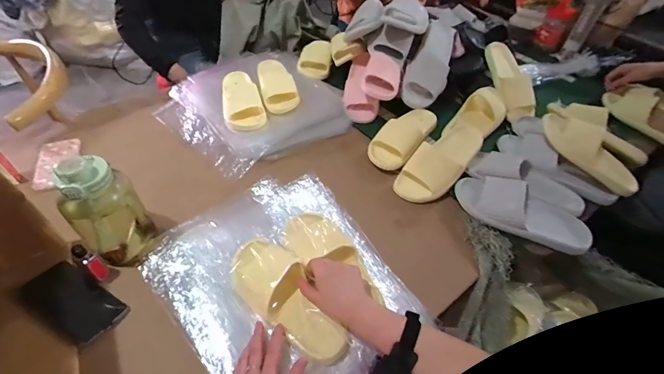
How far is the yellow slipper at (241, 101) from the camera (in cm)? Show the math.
Edges: (242, 71), (242, 131)
True span across the line of sight: about 16.2 cm
Span in the image = 131 - 71 = 60 px
Focal length: about 340 px
Depth = focal length * true span / span in the image = 340 * 16.2 / 60 = 91.8 cm
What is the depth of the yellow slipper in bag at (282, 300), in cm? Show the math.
Edges: (240, 247), (341, 358)
True span across the line of sight: about 25.0 cm
Span in the image = sqrt((341 - 240)^2 + (358 - 247)^2) = 150 px
Depth = focal length * true span / span in the image = 340 * 25.0 / 150 = 56.7 cm
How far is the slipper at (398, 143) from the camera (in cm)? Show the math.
Edges: (425, 109), (377, 167)
True span across the line of sight: about 18.6 cm
Span in the image = sqrt((425 - 377)^2 + (167 - 109)^2) = 75 px
Depth = focal length * true span / span in the image = 340 * 18.6 / 75 = 84.3 cm
